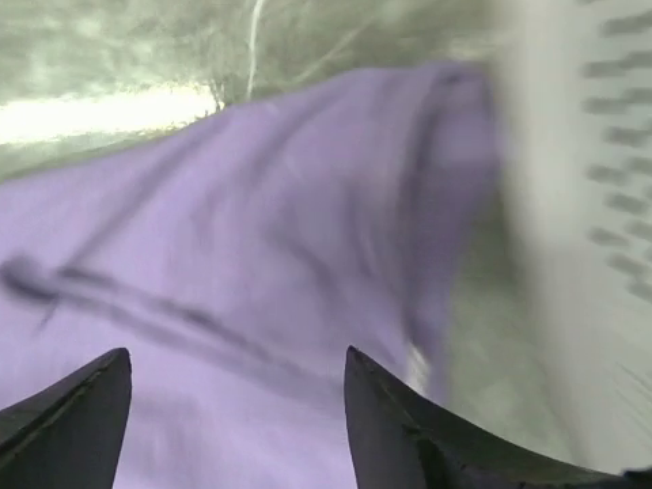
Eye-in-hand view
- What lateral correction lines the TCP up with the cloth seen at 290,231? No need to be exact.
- Should be 2 centimetres to the right.
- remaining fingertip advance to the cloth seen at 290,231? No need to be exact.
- 6 centimetres ahead.
